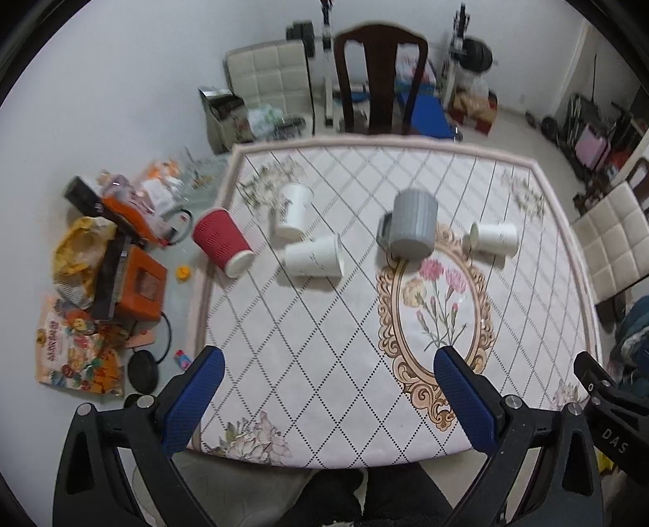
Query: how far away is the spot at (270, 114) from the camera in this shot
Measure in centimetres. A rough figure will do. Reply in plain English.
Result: Approximately 107 centimetres.
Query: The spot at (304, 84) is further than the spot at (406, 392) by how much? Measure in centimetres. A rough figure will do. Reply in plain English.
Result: Roughly 71 centimetres farther from the camera.
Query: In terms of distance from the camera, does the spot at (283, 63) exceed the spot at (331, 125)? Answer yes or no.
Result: No
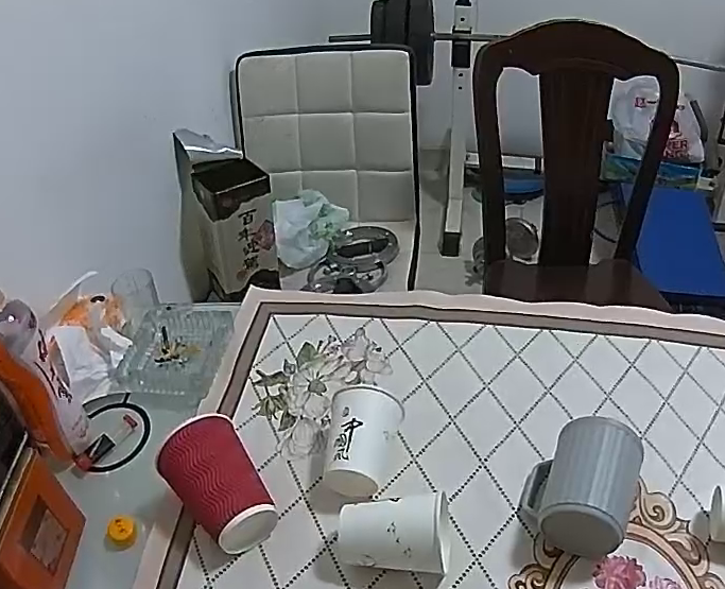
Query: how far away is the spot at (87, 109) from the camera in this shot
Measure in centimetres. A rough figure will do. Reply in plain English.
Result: Approximately 91 centimetres.
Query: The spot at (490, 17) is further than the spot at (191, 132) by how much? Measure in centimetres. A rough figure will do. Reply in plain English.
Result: Roughly 94 centimetres farther from the camera.
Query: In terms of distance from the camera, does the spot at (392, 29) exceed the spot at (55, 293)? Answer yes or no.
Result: Yes
